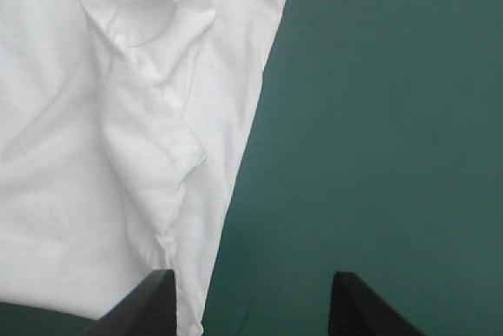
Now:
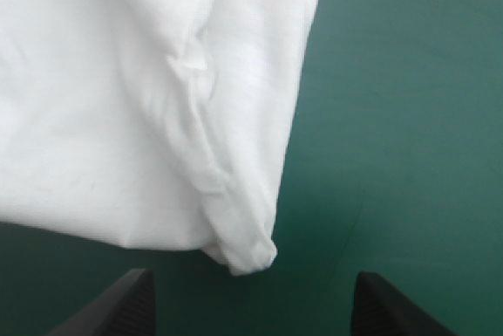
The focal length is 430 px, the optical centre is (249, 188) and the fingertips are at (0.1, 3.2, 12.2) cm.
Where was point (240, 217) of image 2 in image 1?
[184, 310]
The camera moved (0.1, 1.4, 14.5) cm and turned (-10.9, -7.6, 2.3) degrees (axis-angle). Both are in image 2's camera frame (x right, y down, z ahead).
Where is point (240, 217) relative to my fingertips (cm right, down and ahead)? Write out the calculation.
In image 1: (184, 310)
Lens distortion: small
With the camera's turn undone = (184, 310) rotated by (10.9, 7.6, -2.3) degrees = (246, 226)
Parallax in y = 226 - 217 = 9 px, too small to triangulate
Depth: about 14.5 cm
Right of the camera = (x - centre x) * depth / focal length = (240 - 249) * 14.5 / 430 = -0.3 cm
Down from the camera = (y - centre y) * depth / focal length = (217 - 188) * 14.5 / 430 = 1.0 cm
From the fingertips = (right, down, depth) - fingertips = (-0.3, 1.0, 14.5) - (0.1, 3.2, 12.2) = (-0.4, -2.2, 2.3) cm
Between the fingers? no
